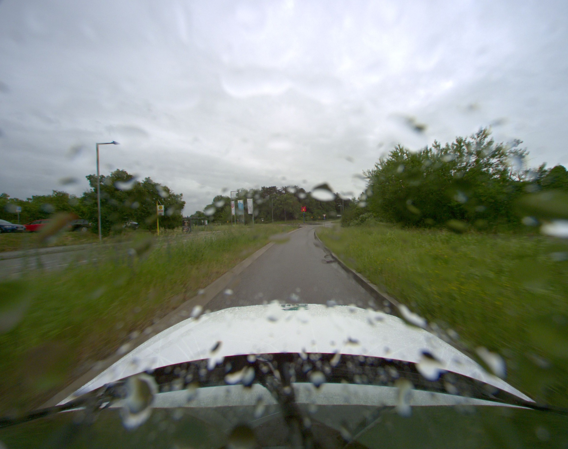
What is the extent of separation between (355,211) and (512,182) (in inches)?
931

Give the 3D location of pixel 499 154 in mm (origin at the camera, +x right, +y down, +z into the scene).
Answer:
(10482, -3384, 10543)

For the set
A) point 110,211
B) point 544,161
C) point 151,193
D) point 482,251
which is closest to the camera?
point 482,251

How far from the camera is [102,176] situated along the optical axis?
21.0 metres

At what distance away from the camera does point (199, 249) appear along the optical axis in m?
6.04

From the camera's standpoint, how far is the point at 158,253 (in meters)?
6.25

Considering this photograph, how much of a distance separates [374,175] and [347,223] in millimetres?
17088

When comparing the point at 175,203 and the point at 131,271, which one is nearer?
the point at 131,271

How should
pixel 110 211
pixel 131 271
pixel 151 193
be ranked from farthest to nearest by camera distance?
pixel 151 193
pixel 110 211
pixel 131 271

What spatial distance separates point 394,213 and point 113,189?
1041 inches

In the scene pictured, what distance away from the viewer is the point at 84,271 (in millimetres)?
4126

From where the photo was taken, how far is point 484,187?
10148 millimetres

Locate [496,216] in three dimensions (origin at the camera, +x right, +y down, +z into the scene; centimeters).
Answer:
(1104, -38, 1126)

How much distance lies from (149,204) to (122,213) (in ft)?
19.4

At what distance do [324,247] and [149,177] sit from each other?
24.3 meters

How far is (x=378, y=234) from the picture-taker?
10.00 meters

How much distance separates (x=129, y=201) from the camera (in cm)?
2117

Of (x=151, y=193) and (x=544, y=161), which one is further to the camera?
(x=151, y=193)

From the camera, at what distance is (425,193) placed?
513 inches

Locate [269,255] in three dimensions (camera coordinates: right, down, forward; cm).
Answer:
(-89, 153, 1036)

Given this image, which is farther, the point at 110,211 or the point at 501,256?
the point at 110,211

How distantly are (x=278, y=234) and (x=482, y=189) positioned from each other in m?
16.3

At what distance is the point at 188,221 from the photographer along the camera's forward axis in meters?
32.2
